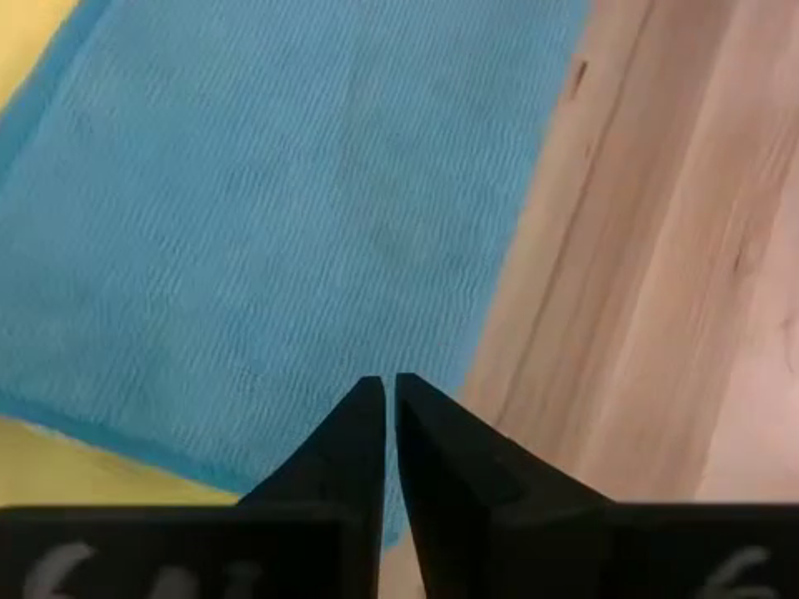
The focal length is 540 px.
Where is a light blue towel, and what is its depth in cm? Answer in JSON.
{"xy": [207, 243], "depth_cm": 15.5}
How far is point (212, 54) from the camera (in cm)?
16.7
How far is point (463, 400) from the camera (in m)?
0.17
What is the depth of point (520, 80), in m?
0.19
